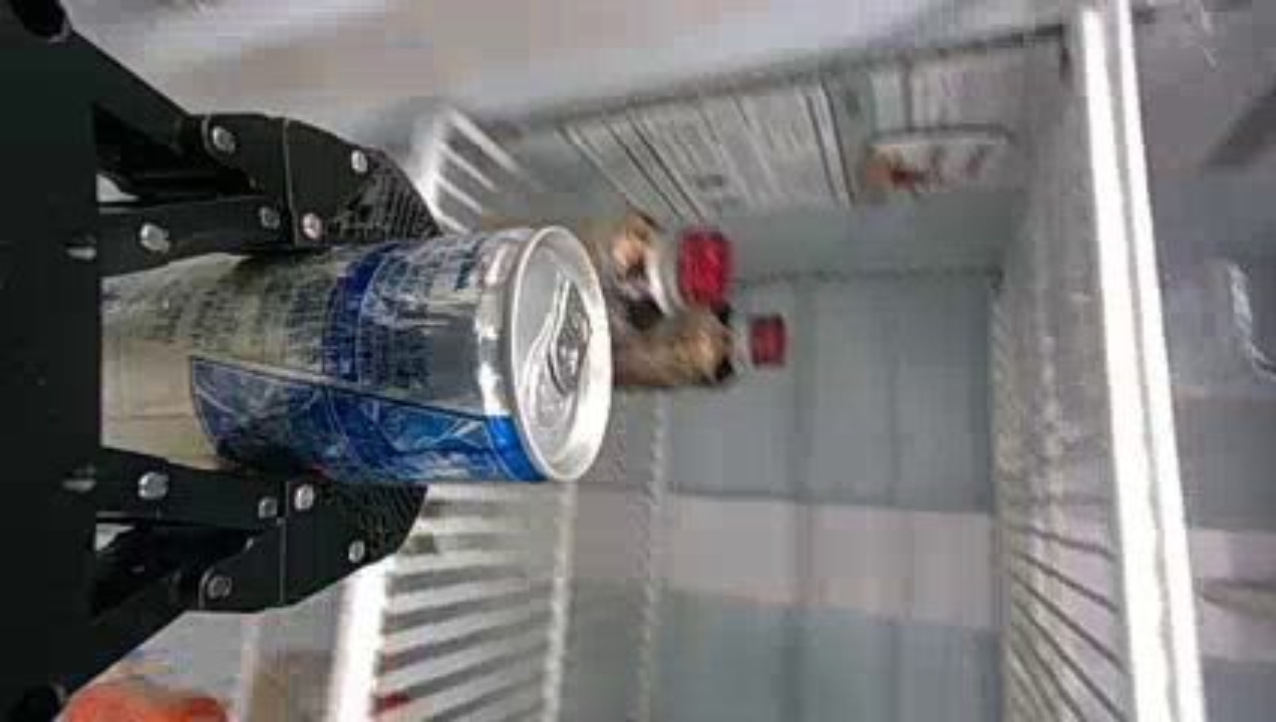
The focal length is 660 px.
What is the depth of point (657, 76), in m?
0.31
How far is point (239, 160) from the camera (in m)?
0.11
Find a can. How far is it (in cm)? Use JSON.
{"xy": [392, 362], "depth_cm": 12.0}
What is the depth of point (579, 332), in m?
0.14
